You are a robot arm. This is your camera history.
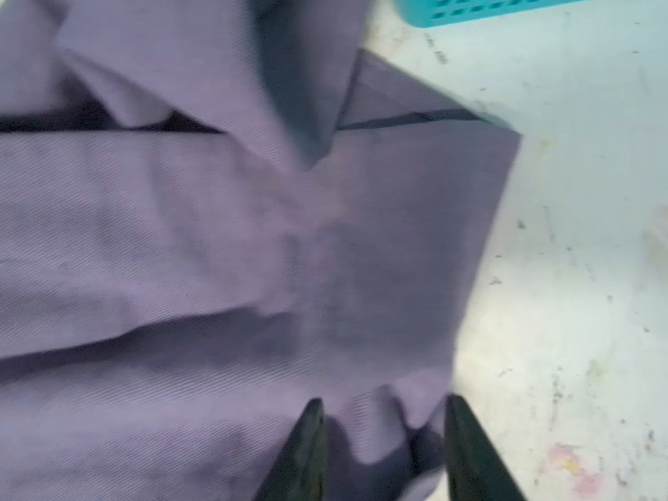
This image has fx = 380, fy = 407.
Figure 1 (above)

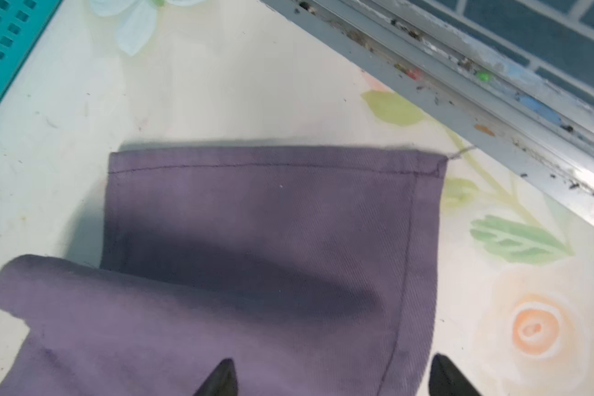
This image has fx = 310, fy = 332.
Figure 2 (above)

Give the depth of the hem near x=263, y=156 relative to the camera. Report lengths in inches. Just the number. 8
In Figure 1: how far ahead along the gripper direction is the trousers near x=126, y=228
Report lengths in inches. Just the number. 3
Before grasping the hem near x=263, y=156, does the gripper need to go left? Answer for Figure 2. Yep.
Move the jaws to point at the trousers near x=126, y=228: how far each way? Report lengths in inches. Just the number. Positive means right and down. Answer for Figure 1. -4, +0
